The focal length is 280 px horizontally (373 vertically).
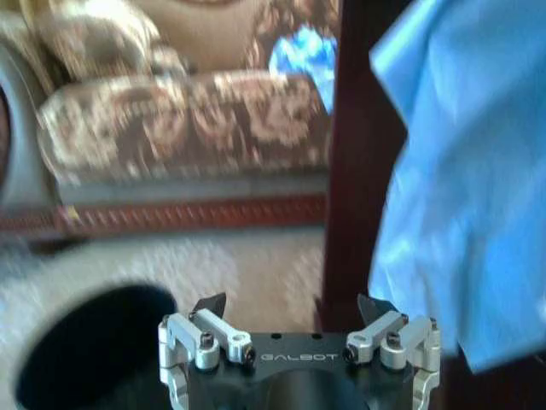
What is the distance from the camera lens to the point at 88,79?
2.965 ft

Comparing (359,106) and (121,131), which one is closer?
(359,106)

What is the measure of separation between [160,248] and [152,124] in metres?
0.394

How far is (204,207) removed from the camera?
1.018 m

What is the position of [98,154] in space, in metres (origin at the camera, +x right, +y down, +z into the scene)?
(-0.549, -0.130, 0.850)

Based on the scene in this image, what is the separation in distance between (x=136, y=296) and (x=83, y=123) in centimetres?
53.5

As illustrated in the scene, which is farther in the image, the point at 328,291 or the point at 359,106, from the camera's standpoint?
the point at 328,291

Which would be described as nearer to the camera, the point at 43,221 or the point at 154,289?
the point at 154,289

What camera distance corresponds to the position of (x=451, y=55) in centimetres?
22.3

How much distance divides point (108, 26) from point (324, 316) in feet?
3.409

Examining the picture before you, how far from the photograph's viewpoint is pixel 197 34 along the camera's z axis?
1.559 m

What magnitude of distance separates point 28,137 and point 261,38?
0.988 metres

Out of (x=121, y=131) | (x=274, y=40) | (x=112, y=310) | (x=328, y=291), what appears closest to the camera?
(x=112, y=310)

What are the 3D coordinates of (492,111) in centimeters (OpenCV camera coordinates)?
(17.4, -5.9, 22.1)

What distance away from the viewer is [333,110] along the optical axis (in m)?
0.599

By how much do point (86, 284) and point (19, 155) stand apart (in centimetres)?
37.4

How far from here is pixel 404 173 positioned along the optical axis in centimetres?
29.2

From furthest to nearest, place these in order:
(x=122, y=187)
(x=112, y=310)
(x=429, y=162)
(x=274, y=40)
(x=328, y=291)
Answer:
(x=274, y=40), (x=122, y=187), (x=328, y=291), (x=112, y=310), (x=429, y=162)

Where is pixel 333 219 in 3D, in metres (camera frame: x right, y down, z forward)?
(0.139, 0.017, 0.669)

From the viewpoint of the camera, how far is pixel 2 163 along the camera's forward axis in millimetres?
891

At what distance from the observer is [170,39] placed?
153.1cm

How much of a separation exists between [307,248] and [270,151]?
13.69 inches

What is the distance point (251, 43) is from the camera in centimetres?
139.3
